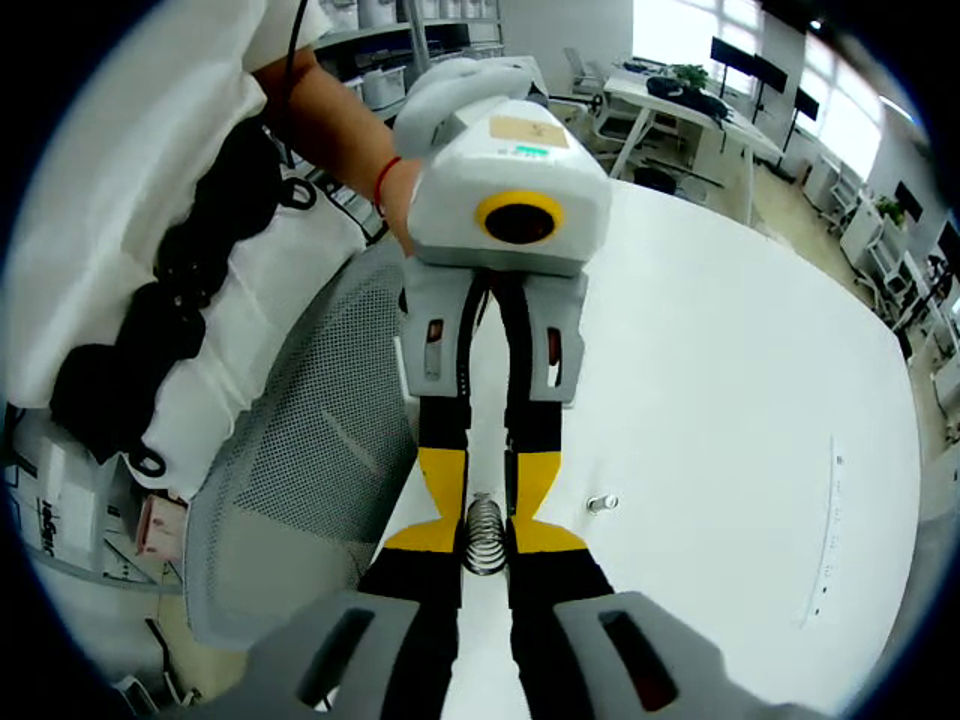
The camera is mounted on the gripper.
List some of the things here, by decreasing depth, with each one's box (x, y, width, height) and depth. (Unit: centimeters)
- small metal cylinder: [586, 494, 34, 20], 25.6 cm
- gray mesh chair: [184, 243, 232, 407], 25.0 cm

